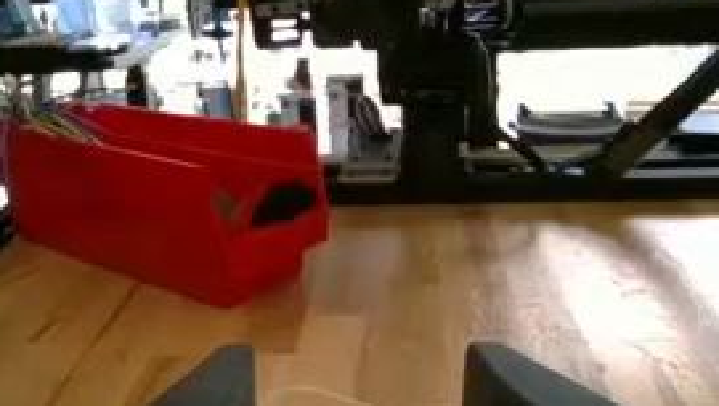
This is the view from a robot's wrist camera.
camera to the surface at [303, 224] distance pls
I need it in meters.
Answer:
0.62
Would you say the surface at [181, 210] lies more than 0.8 m from where the camera is? (Y/N)
Answer:
N
camera to the surface at [141, 168] distance pls
I need it in meters.
Answer:
0.58
At what distance from the camera does the surface at [155, 128] appear in meters?
Answer:
0.71
From the camera's point of view, is the surface at [168, 293] more than 1.4 m away? (Y/N)
Answer:
N
Let me know the depth of the surface at [372, 149]. I need it in meters.
Answer:
0.85
distance camera the surface at [224, 261]
I need it in meters.
Answer:
0.56
